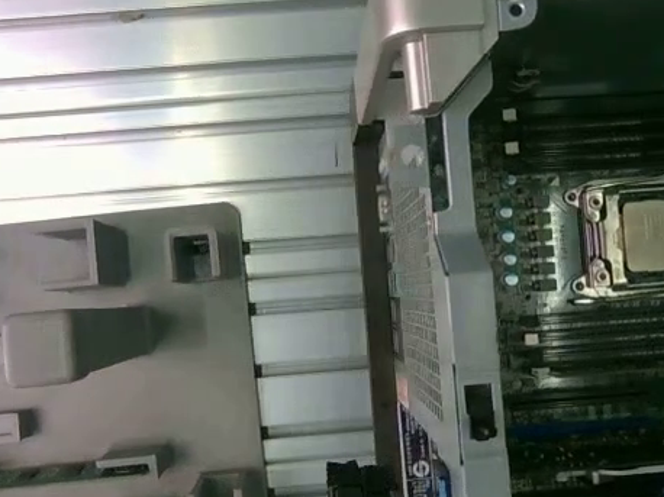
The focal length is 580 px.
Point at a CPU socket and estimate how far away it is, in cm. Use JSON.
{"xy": [650, 244], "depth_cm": 35.1}
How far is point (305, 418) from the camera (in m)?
0.37
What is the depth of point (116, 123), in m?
0.37
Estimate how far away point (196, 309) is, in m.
0.36
